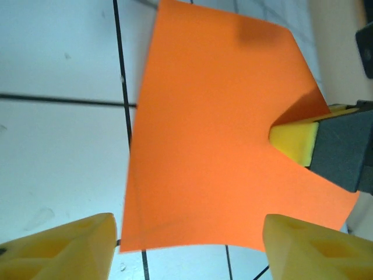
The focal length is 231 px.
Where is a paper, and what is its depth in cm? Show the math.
Location: (210, 134)
Endpoints: (236, 245), (259, 20)
Span in pixels = √((259 − 236)² + (245 − 20)²) = 226 px
Actual span ≈ 19.1 cm
Distance = focal length × actual span ÷ span in pixels = 231 × 19.1 ÷ 226 = 19.5 cm
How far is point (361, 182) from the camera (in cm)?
16.0
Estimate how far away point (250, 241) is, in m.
0.21
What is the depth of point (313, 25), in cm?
65.8
